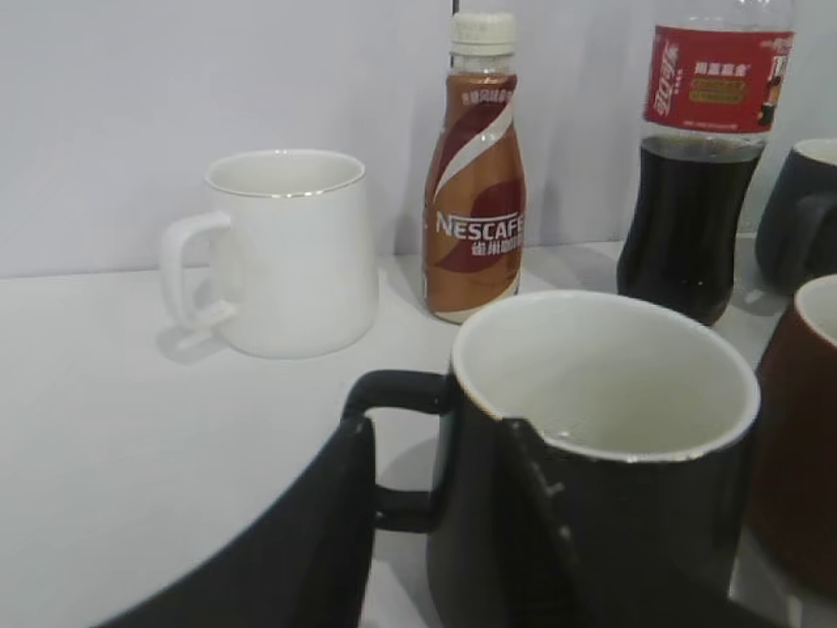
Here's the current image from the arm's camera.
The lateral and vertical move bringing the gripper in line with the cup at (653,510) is 4.9 centimeters to the right and 2.3 centimeters down.
